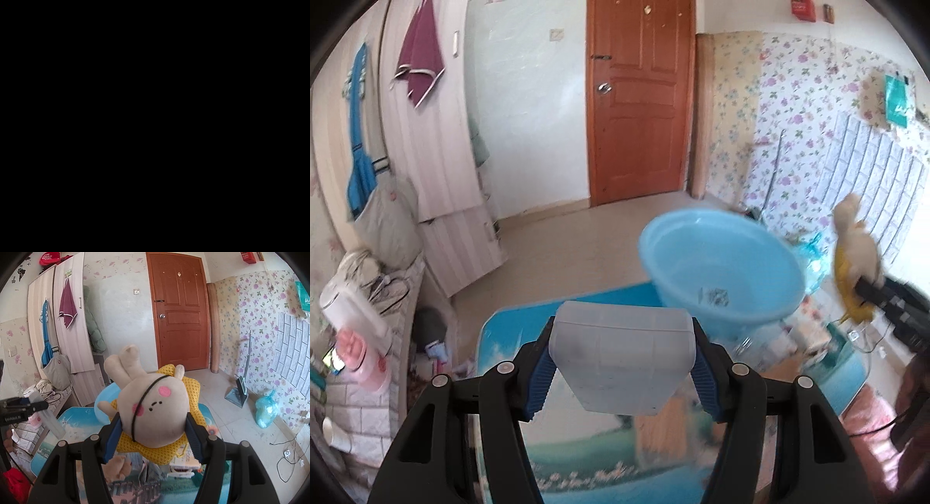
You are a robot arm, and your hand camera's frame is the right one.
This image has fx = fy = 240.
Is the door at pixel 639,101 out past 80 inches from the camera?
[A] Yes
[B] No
B
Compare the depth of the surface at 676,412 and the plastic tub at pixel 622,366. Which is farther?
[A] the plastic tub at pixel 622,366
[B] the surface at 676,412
B
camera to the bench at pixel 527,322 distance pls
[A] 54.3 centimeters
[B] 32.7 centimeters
B
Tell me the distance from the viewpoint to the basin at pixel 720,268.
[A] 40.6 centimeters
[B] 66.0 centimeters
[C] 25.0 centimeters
A
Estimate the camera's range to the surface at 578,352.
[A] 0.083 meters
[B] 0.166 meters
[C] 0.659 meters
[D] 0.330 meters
A
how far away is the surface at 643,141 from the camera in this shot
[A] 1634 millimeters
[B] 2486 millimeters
A
